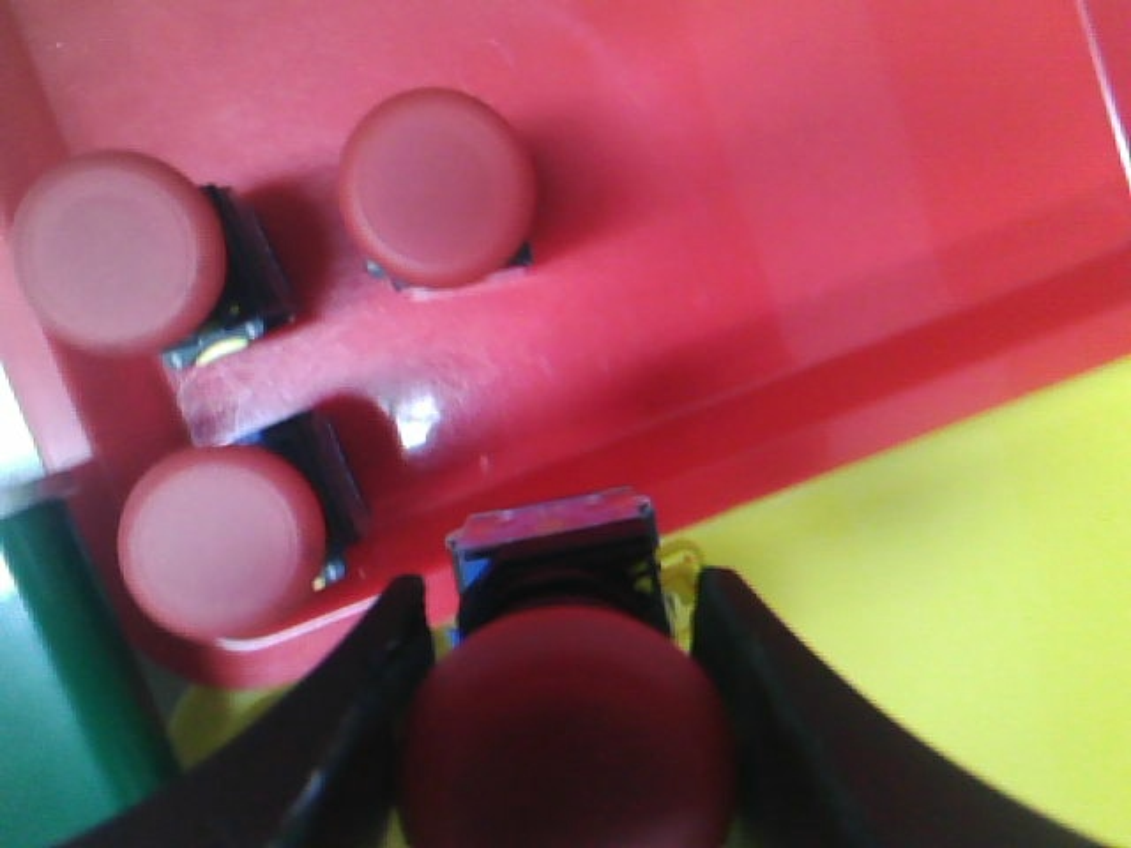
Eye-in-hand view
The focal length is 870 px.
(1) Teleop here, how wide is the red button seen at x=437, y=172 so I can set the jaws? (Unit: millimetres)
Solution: 39 mm
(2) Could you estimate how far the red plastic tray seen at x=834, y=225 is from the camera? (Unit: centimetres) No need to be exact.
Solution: 26 cm
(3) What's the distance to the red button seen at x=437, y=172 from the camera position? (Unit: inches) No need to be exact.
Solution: 7 in
